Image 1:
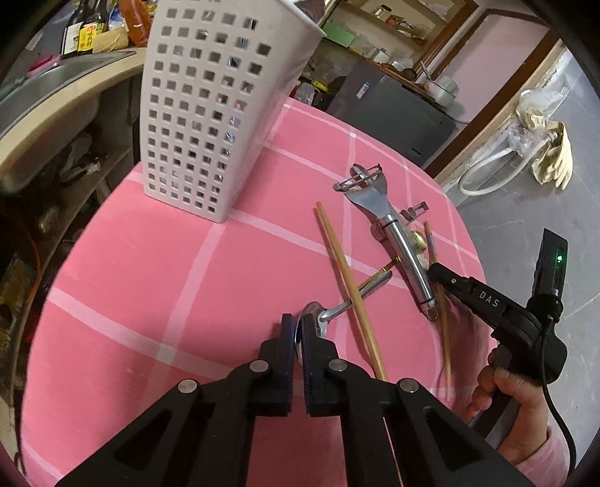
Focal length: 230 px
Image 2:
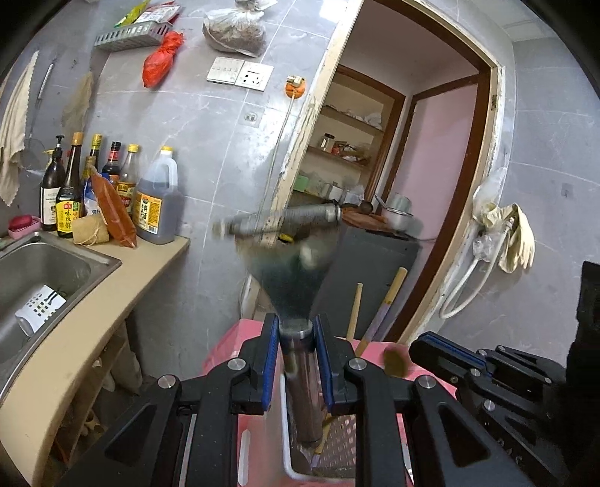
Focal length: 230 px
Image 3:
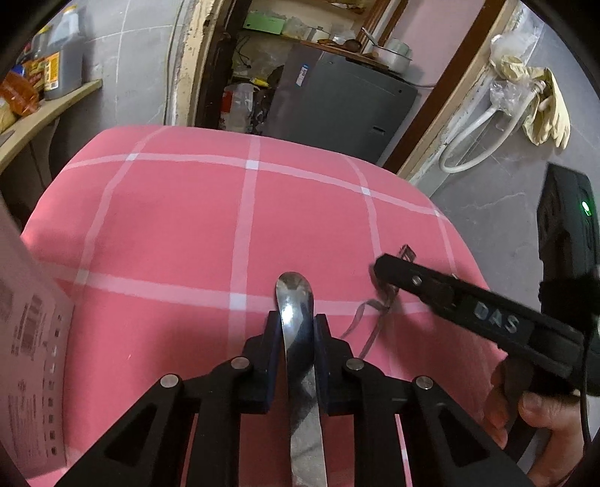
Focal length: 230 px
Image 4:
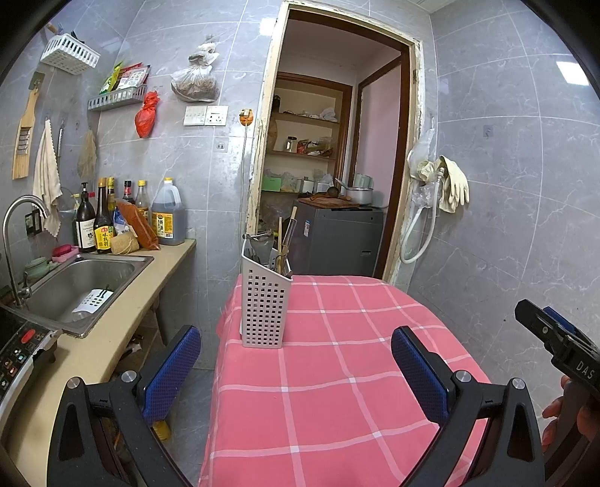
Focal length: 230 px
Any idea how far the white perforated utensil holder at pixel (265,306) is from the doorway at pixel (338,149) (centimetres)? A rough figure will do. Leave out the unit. 210
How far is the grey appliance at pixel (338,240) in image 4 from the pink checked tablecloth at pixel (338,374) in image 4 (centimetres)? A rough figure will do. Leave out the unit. 114
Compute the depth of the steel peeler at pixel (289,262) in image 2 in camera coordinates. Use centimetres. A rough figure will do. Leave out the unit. 11
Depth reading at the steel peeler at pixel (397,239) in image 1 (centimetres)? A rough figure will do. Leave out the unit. 21
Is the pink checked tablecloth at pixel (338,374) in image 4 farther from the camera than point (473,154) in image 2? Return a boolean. False
